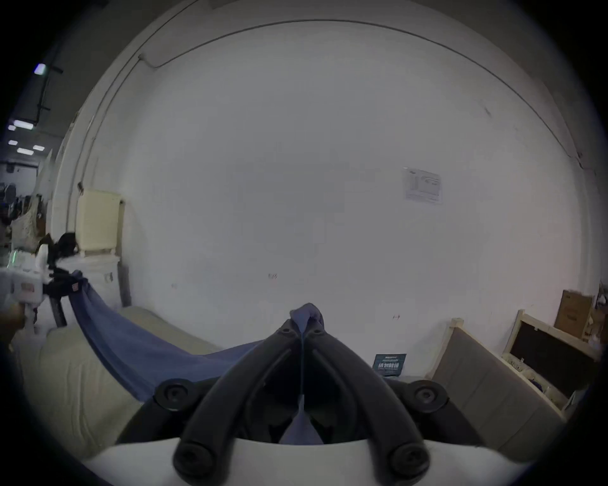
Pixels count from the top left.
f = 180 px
the spot at column 284, row 134 depth value = 0.796 m
the spot at column 362, row 191 depth value = 0.751 m
the spot at column 332, row 140 depth value = 0.762 m
